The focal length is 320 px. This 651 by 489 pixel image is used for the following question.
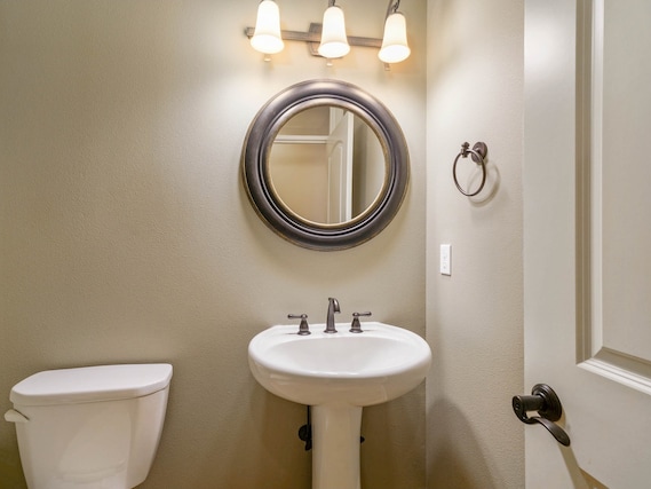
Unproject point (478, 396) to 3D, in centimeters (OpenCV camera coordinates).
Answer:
(51, 51, 109)

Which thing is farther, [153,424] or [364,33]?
[364,33]

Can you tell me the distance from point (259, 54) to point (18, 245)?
124 cm

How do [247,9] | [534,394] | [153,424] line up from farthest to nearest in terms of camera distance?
[247,9] > [153,424] > [534,394]

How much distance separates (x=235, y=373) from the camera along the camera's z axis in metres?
1.32

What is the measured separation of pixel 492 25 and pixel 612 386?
1058 millimetres

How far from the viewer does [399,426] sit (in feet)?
4.68

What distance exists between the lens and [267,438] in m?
1.33

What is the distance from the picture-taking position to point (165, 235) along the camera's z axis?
127 centimetres

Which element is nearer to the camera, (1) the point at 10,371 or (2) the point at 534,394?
(2) the point at 534,394

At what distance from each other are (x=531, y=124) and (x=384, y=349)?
2.95ft

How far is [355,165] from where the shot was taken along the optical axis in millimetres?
1400

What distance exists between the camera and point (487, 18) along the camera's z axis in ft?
3.45

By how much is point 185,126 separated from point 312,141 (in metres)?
0.53

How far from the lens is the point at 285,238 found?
4.40ft

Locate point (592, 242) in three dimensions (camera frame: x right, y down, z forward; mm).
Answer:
(415, -3, 517)

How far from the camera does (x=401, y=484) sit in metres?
1.41

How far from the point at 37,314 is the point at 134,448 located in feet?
2.14

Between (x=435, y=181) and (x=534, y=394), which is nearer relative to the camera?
(x=534, y=394)

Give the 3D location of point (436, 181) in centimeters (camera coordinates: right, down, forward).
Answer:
(47, -27, 138)

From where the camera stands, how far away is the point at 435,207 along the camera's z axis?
1387 millimetres

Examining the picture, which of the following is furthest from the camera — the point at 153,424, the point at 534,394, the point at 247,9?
the point at 247,9

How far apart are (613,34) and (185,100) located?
4.33 feet
